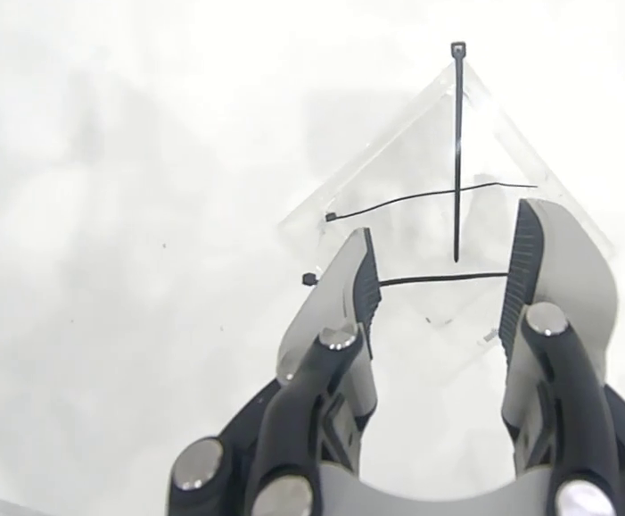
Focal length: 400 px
Distance from camera: which is greater, pixel (8, 258) or pixel (300, 262)?
pixel (8, 258)

Pixel (18, 166) — depth? Report lengths in inches. Leave out the unit.
9.2

Is pixel (610, 226) nearer the camera than pixel (563, 482) is?
Nope

what is distance of pixel (230, 120) to the camera
Report lengths in inches. Leave out the unit.
7.8

Estimate the camera's range to pixel (74, 147). Report lengths in inches. Leave out the unit.
8.8

